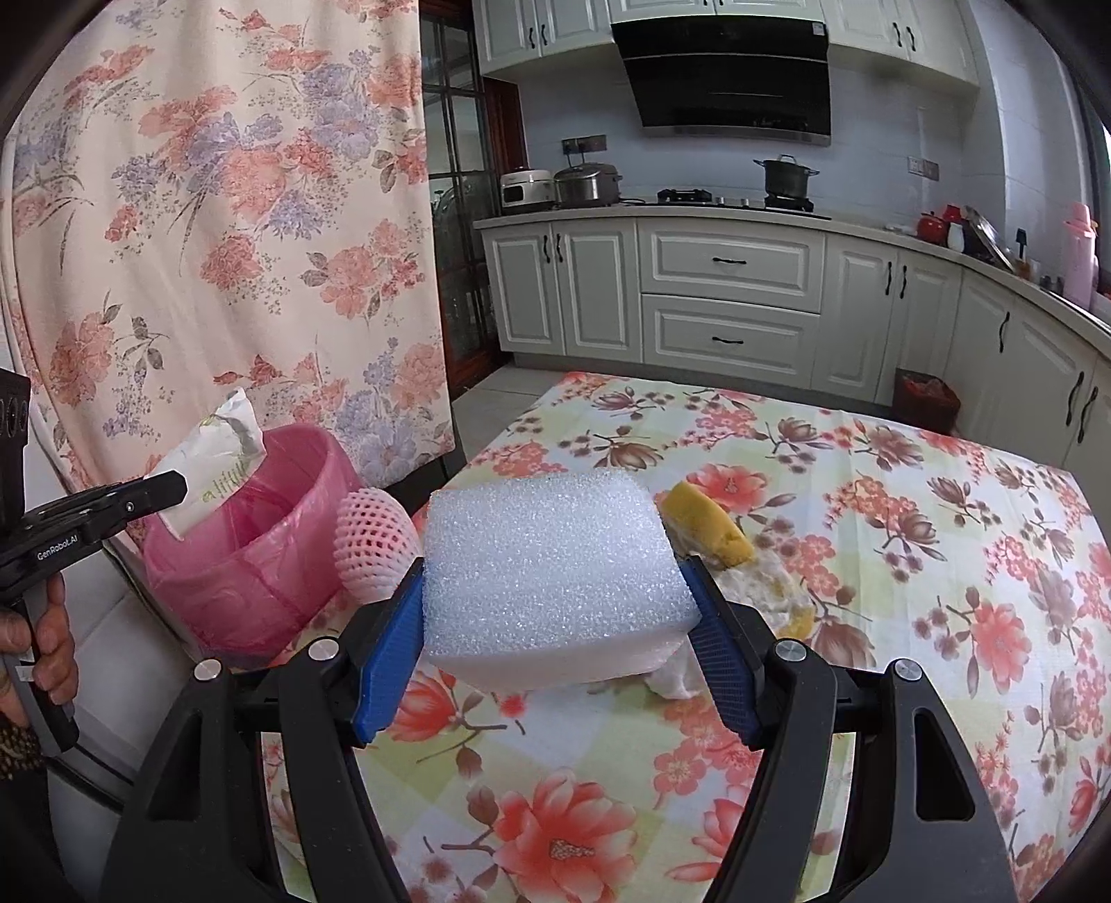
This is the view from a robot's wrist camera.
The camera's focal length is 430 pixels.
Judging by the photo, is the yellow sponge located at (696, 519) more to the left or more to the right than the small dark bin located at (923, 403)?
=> left
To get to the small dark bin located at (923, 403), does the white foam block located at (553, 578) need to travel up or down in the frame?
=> up
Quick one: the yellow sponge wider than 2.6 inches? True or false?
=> False
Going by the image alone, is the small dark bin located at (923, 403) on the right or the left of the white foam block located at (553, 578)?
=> right
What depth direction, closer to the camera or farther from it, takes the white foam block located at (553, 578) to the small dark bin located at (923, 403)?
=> farther
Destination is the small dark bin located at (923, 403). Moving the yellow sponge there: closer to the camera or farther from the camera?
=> farther
